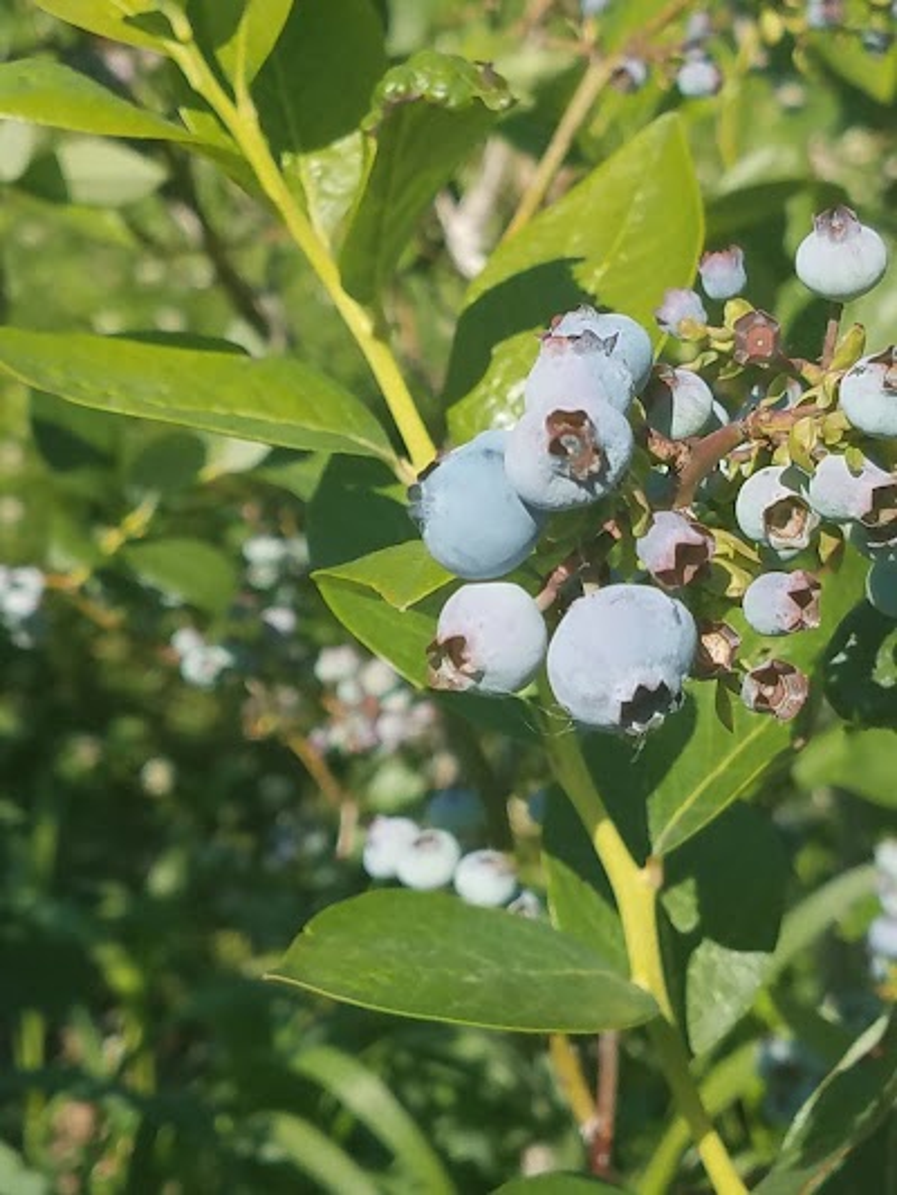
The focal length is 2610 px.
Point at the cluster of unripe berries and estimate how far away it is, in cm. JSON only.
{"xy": [445, 855], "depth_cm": 40.3}
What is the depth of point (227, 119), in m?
0.332
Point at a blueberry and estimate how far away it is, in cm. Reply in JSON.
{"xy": [622, 658], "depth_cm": 25.2}
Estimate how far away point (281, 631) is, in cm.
54.5
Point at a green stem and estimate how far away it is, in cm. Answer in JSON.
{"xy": [644, 953], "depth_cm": 32.2}
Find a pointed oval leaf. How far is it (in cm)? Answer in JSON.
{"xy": [458, 967], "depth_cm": 30.8}
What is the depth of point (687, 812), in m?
0.335
